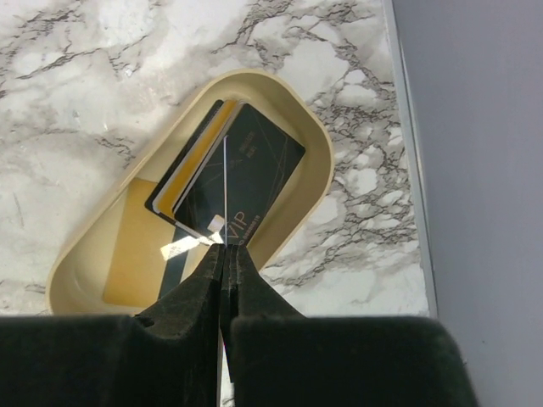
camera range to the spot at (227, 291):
9.3 cm
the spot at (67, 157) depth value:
21.2 cm
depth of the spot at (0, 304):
21.4 cm
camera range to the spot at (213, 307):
8.4 cm
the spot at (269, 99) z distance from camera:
24.5 cm
